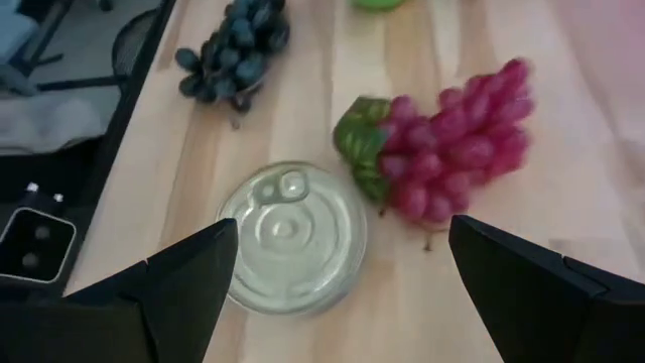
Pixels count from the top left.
| measured distance the spot at (314, 171) to the can at (292, 237) | 40 mm. |
| measured distance the spot at (164, 336) to the spot at (241, 192) | 132 mm. |
| measured distance the spot at (253, 84) to the spot at (484, 35) | 193 mm. |
| measured distance the spot at (376, 86) to the spot at (156, 24) | 263 mm. |
| how much farther the spot at (376, 86) is than the spot at (314, 171) | 71 mm. |
